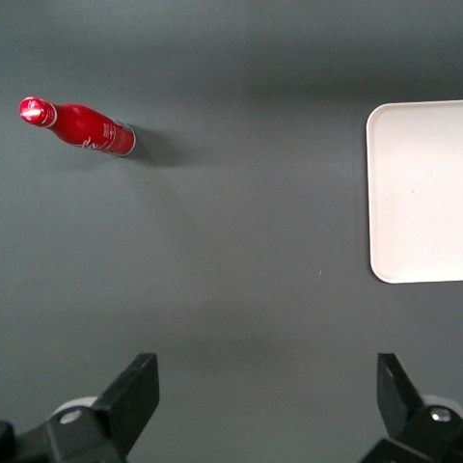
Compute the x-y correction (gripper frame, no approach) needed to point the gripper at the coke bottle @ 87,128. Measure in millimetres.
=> Left 236 millimetres, up 141 millimetres.
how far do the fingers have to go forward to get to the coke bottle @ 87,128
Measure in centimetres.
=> About 31.6 centimetres.
